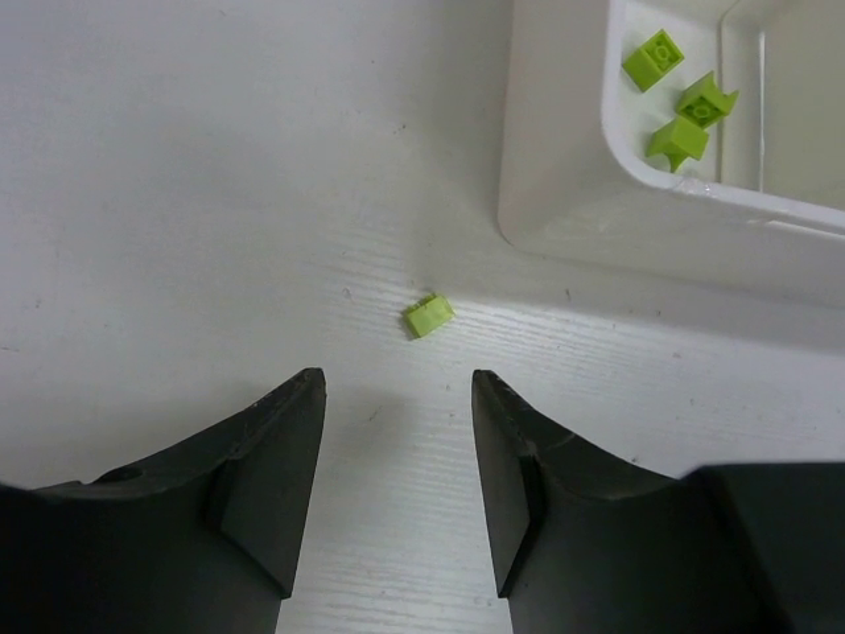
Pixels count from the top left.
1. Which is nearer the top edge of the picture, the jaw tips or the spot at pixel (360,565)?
the jaw tips
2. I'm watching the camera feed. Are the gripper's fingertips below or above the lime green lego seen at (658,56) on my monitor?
below
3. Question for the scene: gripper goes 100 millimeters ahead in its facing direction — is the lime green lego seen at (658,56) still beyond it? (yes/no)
yes
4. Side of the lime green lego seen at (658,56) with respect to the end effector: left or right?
right
